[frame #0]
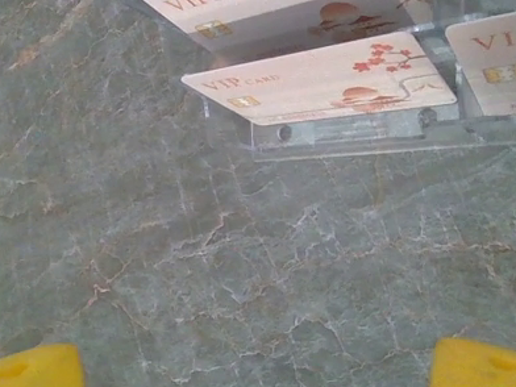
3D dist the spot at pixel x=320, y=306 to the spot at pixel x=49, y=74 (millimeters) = 227
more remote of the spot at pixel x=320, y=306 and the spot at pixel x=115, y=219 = spot at pixel x=115, y=219
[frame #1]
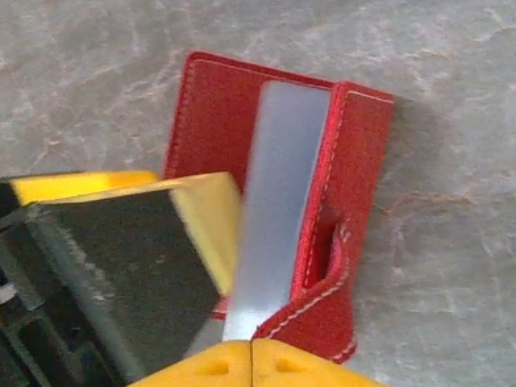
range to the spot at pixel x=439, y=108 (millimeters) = 191
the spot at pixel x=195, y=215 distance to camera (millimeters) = 145
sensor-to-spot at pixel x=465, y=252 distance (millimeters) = 191
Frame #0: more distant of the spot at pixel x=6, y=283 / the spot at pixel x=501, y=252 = spot at pixel x=6, y=283
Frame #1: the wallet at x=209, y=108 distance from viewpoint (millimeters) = 192
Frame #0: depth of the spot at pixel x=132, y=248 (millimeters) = 284
